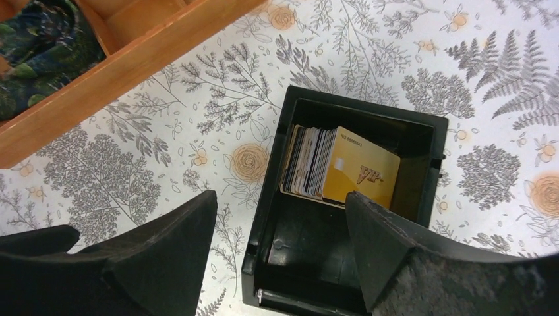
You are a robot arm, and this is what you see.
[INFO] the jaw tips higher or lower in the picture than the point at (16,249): higher
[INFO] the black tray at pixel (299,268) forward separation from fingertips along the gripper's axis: 0.014 m
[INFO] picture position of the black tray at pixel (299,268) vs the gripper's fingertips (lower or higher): lower
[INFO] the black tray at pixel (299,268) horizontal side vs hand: right
